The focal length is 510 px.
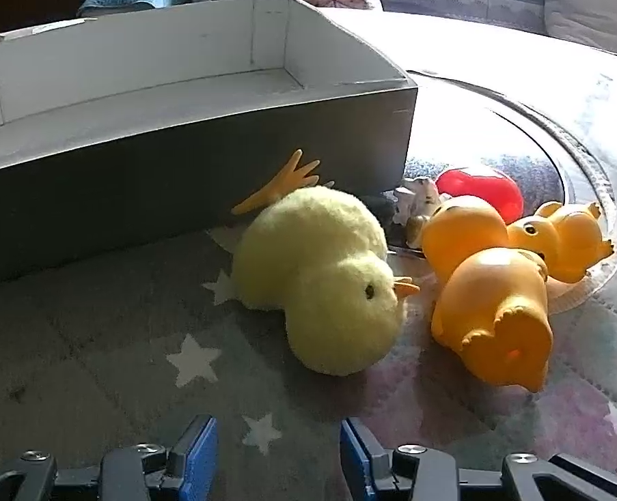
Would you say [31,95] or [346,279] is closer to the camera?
[346,279]

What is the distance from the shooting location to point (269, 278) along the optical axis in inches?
8.02

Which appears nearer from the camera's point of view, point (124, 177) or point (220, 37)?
point (124, 177)

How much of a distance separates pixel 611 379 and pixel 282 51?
34.6 centimetres

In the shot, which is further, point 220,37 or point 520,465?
point 220,37

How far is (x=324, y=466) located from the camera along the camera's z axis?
177mm

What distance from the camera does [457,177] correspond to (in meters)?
0.293

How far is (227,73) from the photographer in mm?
403

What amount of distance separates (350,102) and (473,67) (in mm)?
310

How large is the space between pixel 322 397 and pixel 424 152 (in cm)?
21.5

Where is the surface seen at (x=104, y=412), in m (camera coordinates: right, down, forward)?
(-0.082, 0.064, 0.185)

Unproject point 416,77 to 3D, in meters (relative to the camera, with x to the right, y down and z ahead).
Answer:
(0.102, -0.164, 0.452)

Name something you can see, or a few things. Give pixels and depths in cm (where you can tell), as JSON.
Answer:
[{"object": "red ball", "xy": [482, 186]}, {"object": "large rubber duck", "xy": [489, 296], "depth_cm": 18.4}, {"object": "plush chick", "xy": [324, 279], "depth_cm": 18.5}, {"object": "smaller duck", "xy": [566, 234], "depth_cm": 24.5}, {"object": "quilted table cover", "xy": [16, 364], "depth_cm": 19.8}, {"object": "empty cardboard box", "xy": [154, 179], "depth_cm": 22.8}]

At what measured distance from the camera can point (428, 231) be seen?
230 millimetres

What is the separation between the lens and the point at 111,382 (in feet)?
0.642

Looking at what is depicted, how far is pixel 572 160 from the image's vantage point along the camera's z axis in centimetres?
37.3

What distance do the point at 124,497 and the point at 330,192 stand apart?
150mm

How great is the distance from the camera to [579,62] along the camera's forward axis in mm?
568
